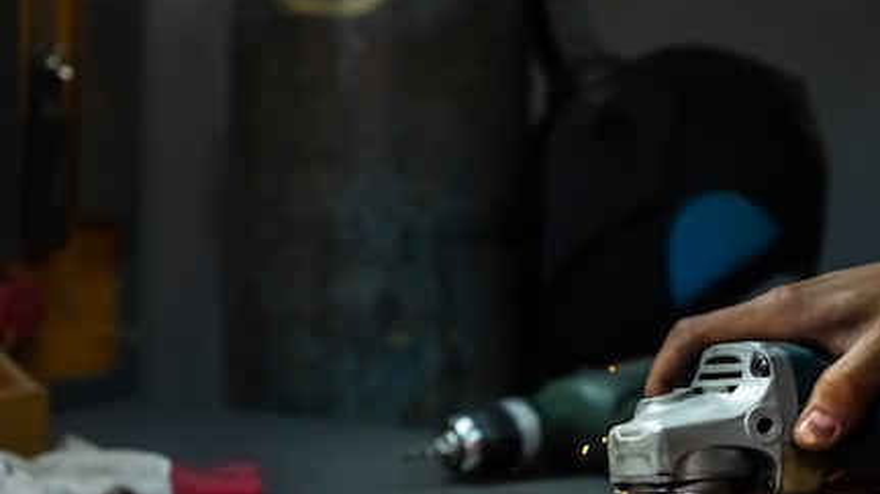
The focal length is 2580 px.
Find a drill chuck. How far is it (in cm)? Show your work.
Position in the image: (491, 437)
Edge pixels: (433, 454), (540, 423)
Span in pixels = √((540 - 433)² + (454 - 423)²) = 111 px
Actual span ≈ 7.3 cm
Distance = focal length · actual span / span in pixels = 2580 · 7.3 / 111 = 169.7 cm
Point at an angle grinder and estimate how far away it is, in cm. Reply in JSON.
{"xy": [766, 464], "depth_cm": 112.0}
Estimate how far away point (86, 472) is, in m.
1.562
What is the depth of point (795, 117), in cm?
198.2
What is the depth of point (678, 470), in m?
1.112
